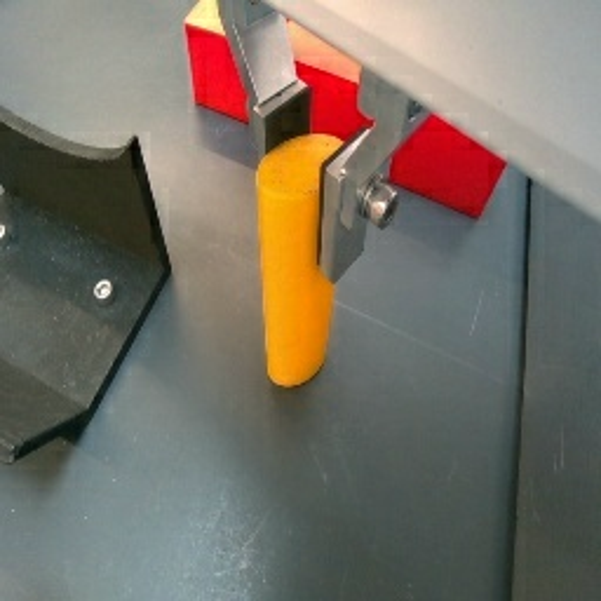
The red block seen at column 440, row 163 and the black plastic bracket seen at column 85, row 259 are 23.0 centimetres apart.
